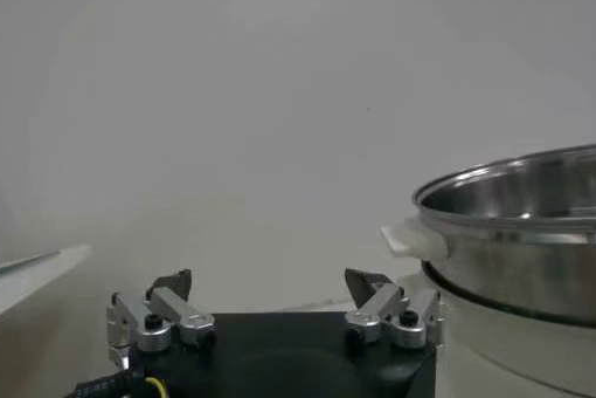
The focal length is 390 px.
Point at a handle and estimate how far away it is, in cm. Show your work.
Pixel: (413, 240)
Opposite edges: (385, 239), (444, 239)
Apparent span = 444 − 385 = 59 px
True span ≈ 5.4 cm
Depth = focal length × true span ÷ apparent span = 390 × 5.4 ÷ 59 = 35.7 cm
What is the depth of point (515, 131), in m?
0.638
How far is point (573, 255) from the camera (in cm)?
24.1
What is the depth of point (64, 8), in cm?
69.6
